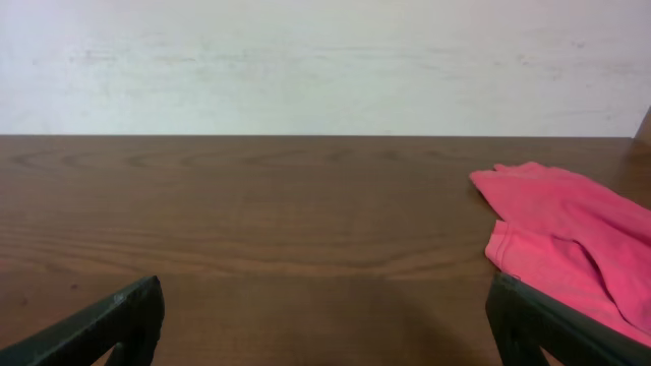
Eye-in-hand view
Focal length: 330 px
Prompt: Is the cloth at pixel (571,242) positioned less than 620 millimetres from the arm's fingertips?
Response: Yes.

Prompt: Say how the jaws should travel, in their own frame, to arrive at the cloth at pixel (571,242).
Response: Right by 254 millimetres, then down by 125 millimetres, then forward by 210 millimetres.

